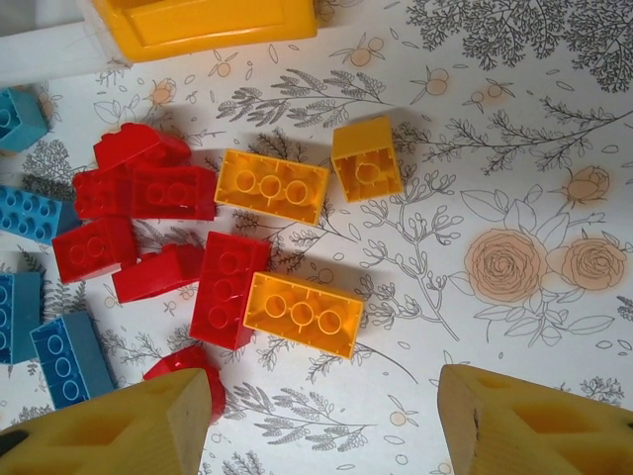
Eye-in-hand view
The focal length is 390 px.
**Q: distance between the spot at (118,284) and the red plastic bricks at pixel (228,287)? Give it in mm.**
around 70 mm

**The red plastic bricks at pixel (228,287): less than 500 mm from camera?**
yes

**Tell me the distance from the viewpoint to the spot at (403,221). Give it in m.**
around 0.217 m

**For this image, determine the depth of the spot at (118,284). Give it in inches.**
around 9.1 in

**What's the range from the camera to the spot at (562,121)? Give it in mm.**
around 196 mm

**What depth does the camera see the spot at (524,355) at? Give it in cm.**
around 19.9 cm

